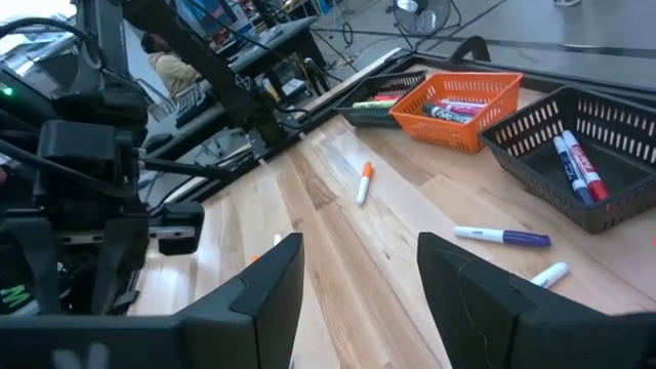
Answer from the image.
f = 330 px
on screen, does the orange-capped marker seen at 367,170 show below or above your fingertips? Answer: The orange-capped marker seen at 367,170 appears above the fingertips in the picture.
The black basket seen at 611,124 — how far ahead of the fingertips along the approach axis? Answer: The black basket seen at 611,124: 22.4 cm.
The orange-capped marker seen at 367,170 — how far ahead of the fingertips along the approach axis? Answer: The orange-capped marker seen at 367,170: 38.4 cm.
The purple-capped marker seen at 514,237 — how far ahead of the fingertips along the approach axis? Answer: The purple-capped marker seen at 514,237: 17.0 cm.
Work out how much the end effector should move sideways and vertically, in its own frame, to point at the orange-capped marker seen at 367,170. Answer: You'd move 4.7 cm right and 10.1 cm down.
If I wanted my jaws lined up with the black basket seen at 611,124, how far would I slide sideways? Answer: Approximately 26.3 cm right.
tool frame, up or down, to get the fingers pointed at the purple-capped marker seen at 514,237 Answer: It's down.
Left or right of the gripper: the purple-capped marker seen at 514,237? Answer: Looks like right.
